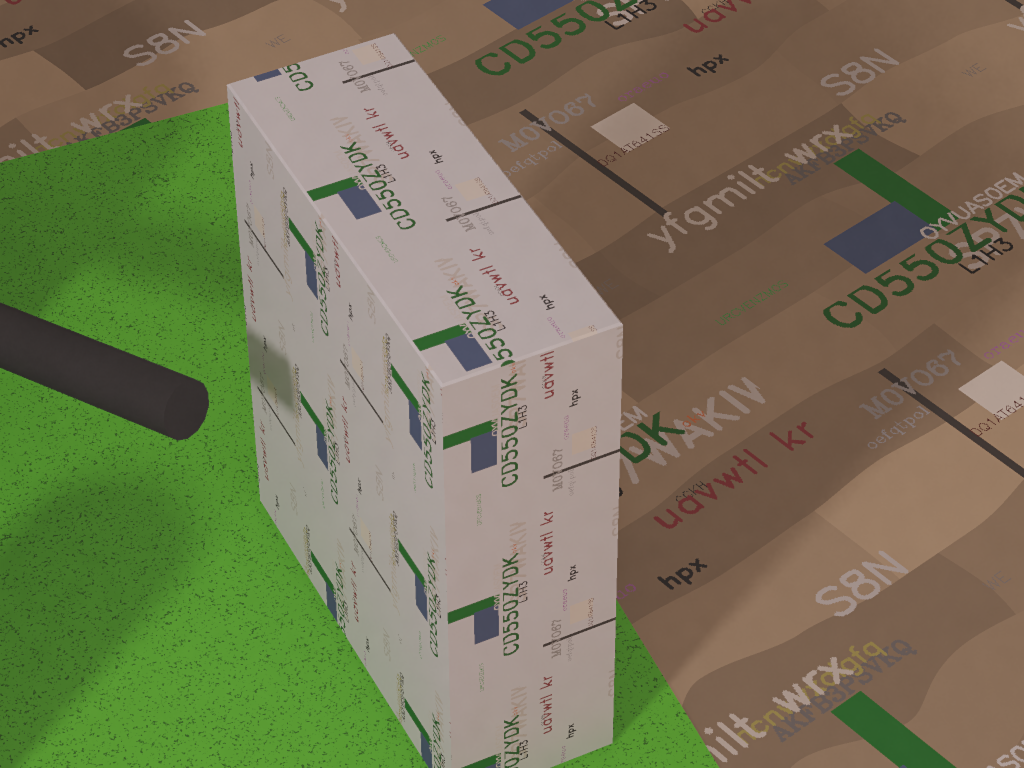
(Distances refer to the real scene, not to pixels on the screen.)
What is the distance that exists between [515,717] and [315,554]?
119 mm

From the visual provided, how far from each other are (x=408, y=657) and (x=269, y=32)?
1.409 ft

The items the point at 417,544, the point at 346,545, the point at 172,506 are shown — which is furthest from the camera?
the point at 172,506

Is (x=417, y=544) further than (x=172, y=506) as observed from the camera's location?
No

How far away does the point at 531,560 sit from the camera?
3.631 ft

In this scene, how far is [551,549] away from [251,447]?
0.23 metres

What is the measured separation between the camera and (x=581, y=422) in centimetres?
107.4

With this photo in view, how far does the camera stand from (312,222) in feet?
3.62

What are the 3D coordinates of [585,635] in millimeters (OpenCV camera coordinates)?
(25, 87, 1146)

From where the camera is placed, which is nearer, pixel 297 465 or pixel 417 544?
pixel 417 544

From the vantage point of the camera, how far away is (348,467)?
115.7cm

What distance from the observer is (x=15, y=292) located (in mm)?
1373

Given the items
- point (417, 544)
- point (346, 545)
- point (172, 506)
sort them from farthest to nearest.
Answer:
point (172, 506) > point (346, 545) > point (417, 544)

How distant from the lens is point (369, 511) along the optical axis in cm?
115.0

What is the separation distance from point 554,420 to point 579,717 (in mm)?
152

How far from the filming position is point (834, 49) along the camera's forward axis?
1490mm

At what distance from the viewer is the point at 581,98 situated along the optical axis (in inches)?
57.70

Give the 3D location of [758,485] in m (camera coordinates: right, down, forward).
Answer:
(0.096, 0.040, 1.290)

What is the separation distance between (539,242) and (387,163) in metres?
0.07

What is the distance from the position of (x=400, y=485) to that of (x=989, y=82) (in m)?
0.47

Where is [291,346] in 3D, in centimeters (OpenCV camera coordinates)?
(-7.8, -1.3, 117.4)

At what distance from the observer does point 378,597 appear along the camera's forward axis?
3.853ft
